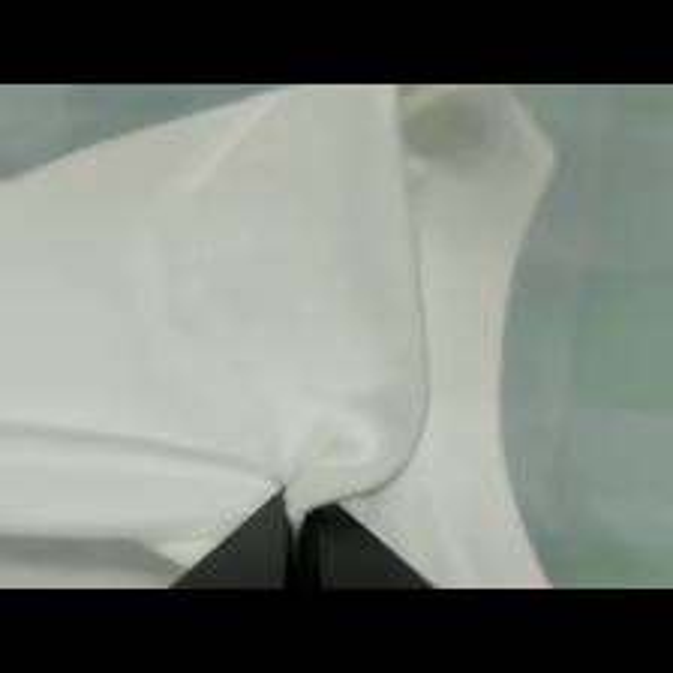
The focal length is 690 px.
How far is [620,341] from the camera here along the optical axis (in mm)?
207

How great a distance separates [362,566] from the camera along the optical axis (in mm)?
141

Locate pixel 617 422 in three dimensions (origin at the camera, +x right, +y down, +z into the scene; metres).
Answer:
(0.100, 0.015, 0.212)

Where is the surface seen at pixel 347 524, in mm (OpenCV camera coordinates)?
(13, 36, 166)

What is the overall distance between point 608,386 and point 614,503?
0.038 m

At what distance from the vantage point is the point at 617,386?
21.0 cm

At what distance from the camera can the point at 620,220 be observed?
200mm

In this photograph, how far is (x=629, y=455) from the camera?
21.3 cm

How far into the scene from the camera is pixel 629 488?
0.705 feet

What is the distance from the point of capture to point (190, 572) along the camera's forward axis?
5.45 inches

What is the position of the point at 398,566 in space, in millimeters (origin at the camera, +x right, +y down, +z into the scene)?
(22, 39, 141)

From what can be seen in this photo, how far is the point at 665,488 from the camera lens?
0.212m

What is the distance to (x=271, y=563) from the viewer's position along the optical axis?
145 millimetres
